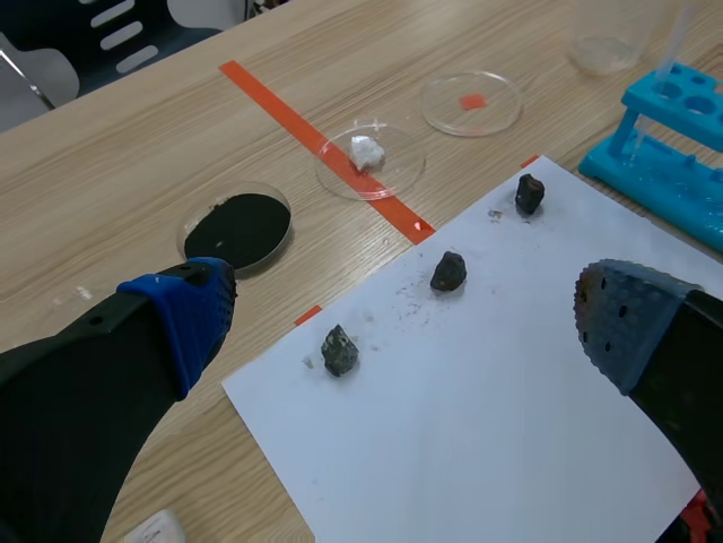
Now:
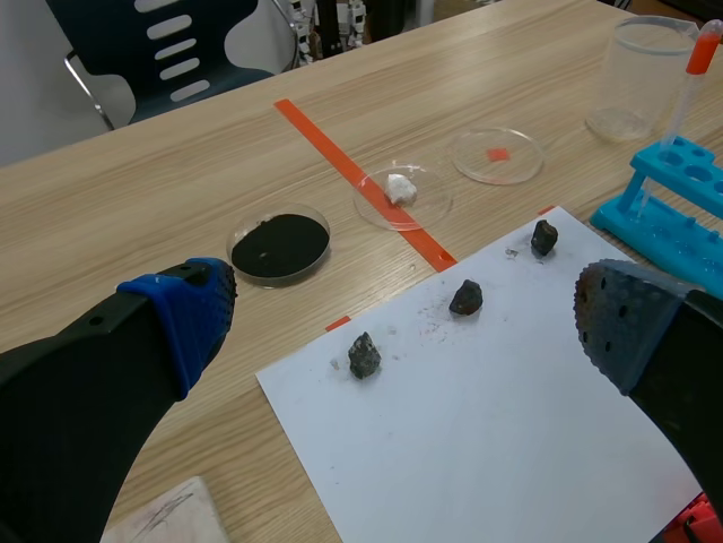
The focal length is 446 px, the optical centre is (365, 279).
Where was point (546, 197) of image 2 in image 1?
[528, 146]
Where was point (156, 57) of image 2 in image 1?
[92, 24]
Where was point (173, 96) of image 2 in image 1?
[119, 67]
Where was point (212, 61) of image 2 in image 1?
[158, 23]
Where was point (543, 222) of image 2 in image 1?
[528, 176]
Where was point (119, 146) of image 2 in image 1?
[49, 133]
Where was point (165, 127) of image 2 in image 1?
[99, 106]
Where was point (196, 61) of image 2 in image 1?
[138, 25]
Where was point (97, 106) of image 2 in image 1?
[33, 88]
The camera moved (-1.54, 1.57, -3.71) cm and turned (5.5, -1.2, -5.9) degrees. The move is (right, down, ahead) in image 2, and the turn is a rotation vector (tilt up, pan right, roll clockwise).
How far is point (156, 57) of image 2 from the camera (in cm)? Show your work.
Match in image 1: (92, 24)
Lens distortion: small
Without the rotation = (92, 24) rotated by (-5.5, 1.2, 5.9) degrees = (142, 56)
Disparity in x = 142 − 156 = -14 px
Pixels from centre = 142 − 365 = -223 px
Depth = (focal length × move right − pixels from centre × move ahead) / disparity = (446 × (-1.54) − (-223) × (-3.71)) / (-14) = (-686.84 − 827.33) / (-14) = -1514.17 / (-14) = 108.2 cm
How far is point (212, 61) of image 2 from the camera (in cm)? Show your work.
Match in image 1: (158, 23)
Lens distortion: small
Without the rotation = (158, 23) rotated by (-5.5, 1.2, 5.9) degrees = (203, 61)
Disparity in x = 203 − 212 = -9 px, too small to triangulate
Estimated depth ≈ 119.1 cm
